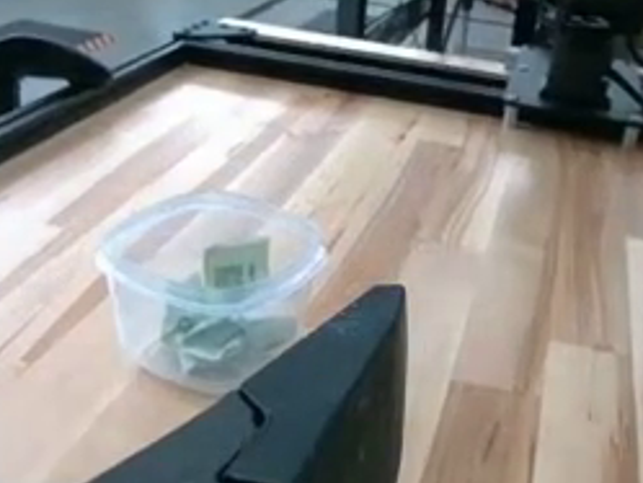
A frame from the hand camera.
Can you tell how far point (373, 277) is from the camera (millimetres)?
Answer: approximately 477 mm
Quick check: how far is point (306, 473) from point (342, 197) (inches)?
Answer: approximately 19.8 in
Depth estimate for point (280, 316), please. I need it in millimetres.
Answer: approximately 375 mm
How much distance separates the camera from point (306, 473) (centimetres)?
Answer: approximately 6.7 cm
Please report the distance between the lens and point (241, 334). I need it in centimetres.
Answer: approximately 36.5 cm
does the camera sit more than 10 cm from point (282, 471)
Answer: no
